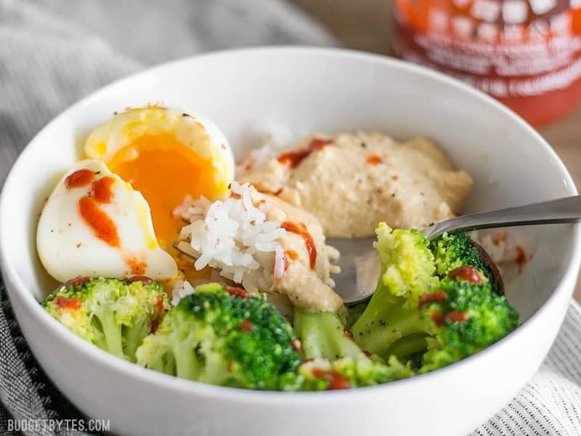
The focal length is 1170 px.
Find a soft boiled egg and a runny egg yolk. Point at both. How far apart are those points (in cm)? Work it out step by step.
Soft boiled egg: at (165, 160), depth ≈ 35.9 cm
Runny egg yolk: at (165, 179), depth ≈ 36.0 cm
Gap in the image plane ≈ 0.6 cm
Depth gap = 36.0 − 35.9 = 0.1 cm
Total distance = √(gap in the image plane² + depth gap²) = √(0.6² + 0.1²) = 0.6 cm
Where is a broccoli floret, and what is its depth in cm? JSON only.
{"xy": [429, 306], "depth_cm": 30.2}
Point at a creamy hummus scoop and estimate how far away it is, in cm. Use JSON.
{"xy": [364, 182], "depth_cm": 36.9}
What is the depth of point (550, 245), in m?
0.34
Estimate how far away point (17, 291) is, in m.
0.30
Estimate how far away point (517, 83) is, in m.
0.44
